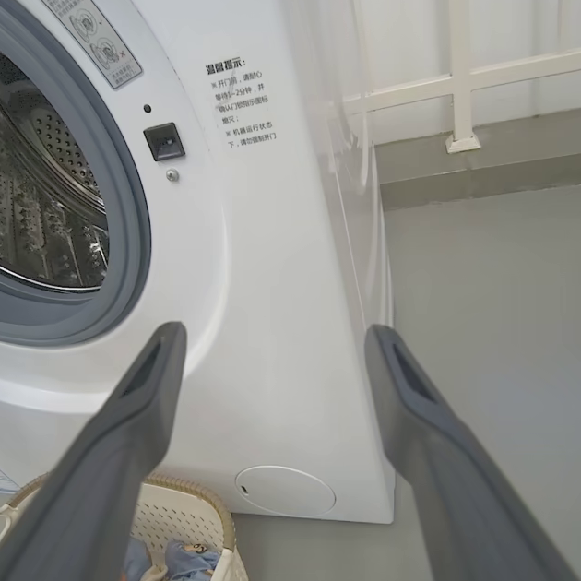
For the printed notice at column 239, row 90, the width is 0.030 meters.
A straight line from the printed notice at column 239, row 90 to the washing machine at column 17, row 118 would be 0.571 meters long.
The longest visible dimension of the printed notice at column 239, row 90 is 0.046 meters.
In this image, the depth of the printed notice at column 239, row 90 is roughly 0.233 meters.
